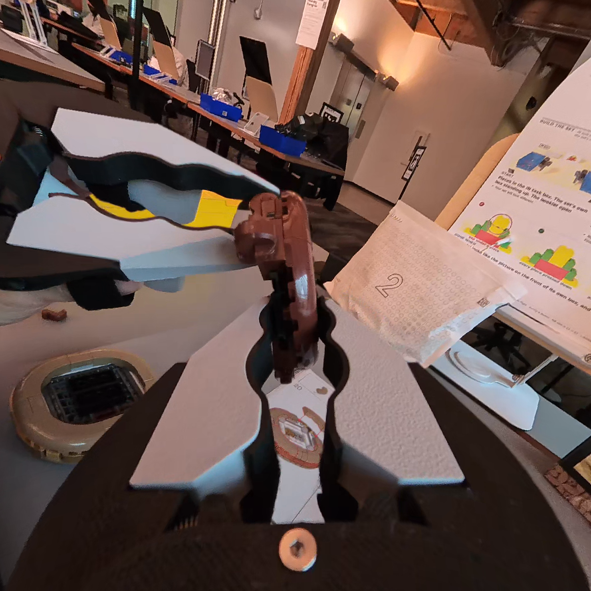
Query: Which of the spot at x=51, y=308 and the spot at x=208, y=295 is at the greater distance from the camera?
Result: the spot at x=208, y=295
Query: how far the spot at x=584, y=297 from the spot at x=172, y=357
Result: around 49.6 cm
Query: Find which of the spot at x=281, y=404 and the spot at x=266, y=195 lies farther from the camera.
Result: the spot at x=281, y=404
Query: I need to know which of the spot at x=584, y=297 and the spot at x=63, y=321 is farther from the camera.
Result: the spot at x=584, y=297
Query: Find the depth of the spot at x=172, y=357.
Result: around 33.7 cm
